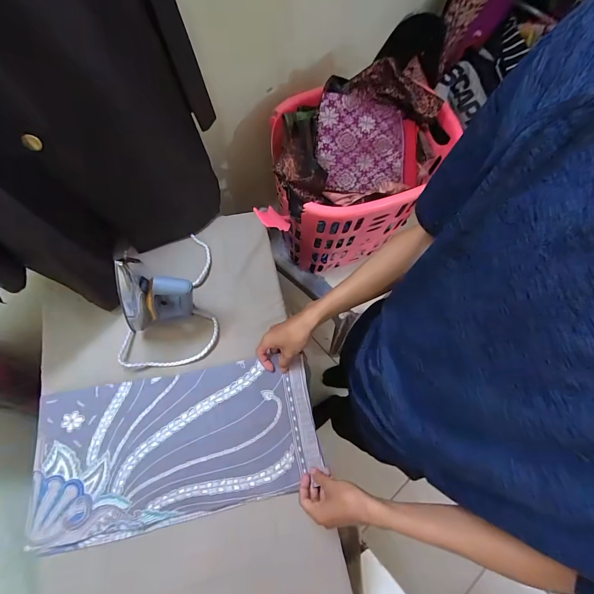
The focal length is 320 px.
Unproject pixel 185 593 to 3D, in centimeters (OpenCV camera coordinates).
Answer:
(-19.1, 50.7, 54.1)

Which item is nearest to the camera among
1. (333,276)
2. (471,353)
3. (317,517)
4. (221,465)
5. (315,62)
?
(471,353)

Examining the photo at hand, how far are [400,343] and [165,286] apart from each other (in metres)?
0.355

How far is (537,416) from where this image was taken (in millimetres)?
241

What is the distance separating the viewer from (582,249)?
199 millimetres

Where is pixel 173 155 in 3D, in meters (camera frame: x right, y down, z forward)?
(-0.231, -0.265, 0.590)

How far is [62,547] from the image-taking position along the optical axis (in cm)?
49.8

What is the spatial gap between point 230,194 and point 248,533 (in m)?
0.851

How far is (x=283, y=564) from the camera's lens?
22.99 inches

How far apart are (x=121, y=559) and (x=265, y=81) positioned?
3.370 ft

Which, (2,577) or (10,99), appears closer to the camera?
(10,99)

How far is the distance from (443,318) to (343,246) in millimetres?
566

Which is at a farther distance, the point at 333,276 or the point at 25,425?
the point at 333,276

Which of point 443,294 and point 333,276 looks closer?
point 443,294

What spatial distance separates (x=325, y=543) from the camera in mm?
611

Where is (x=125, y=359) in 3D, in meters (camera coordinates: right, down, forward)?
(-0.315, 0.114, 0.578)

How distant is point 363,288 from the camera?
484 mm

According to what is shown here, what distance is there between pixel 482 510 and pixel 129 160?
2.349 feet

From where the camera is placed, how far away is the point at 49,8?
0.343 m

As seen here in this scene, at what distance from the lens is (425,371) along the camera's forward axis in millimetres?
379

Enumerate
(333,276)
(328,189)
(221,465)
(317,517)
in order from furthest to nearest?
(333,276) > (328,189) > (221,465) > (317,517)

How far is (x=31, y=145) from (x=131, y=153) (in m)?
0.170

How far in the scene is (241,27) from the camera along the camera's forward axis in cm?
57.5
